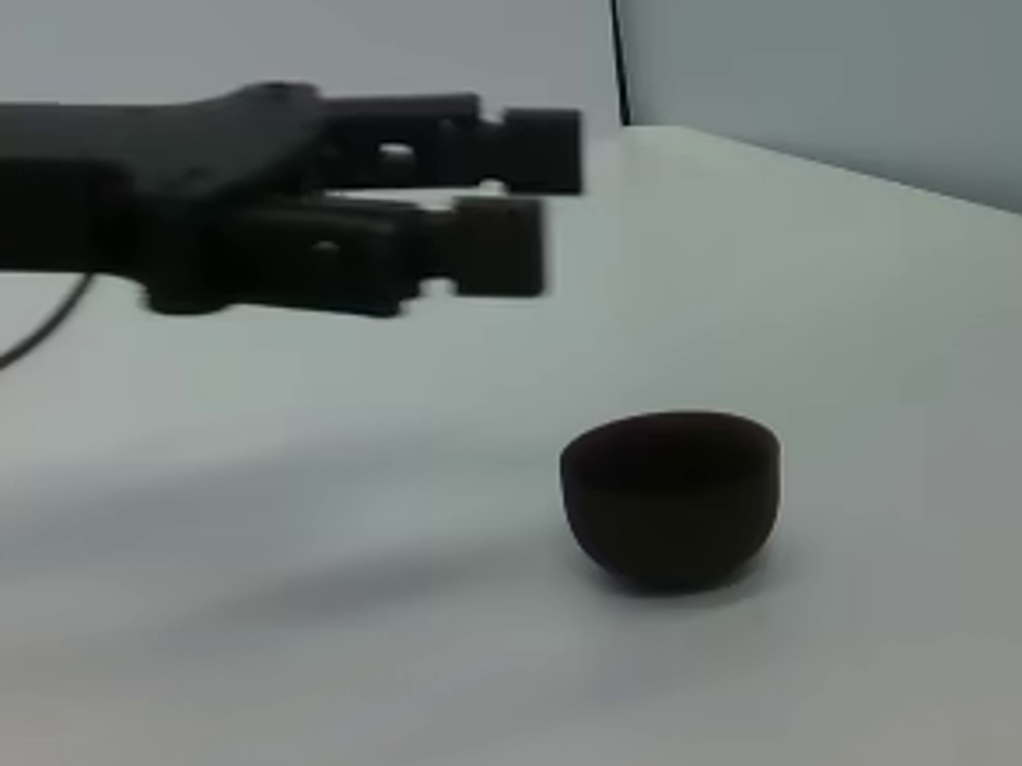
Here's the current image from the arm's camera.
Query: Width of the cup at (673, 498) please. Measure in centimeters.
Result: 4.8 cm
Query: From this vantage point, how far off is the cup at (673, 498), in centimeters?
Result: 46.8 cm
